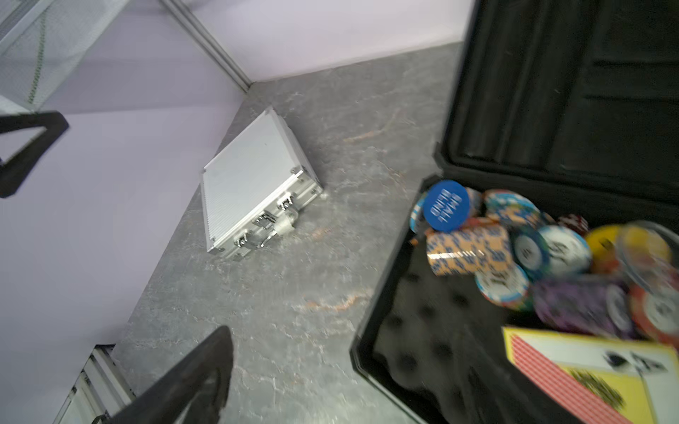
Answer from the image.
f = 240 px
(1) For alignment with the silver case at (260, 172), what lateral step should the arm take? I need it in inches.
Solution: Left by 5.6 inches
(2) How much more forward travel do the fingers need to be level with the silver case? I need it in inches.
Solution: Approx. 12.9 inches
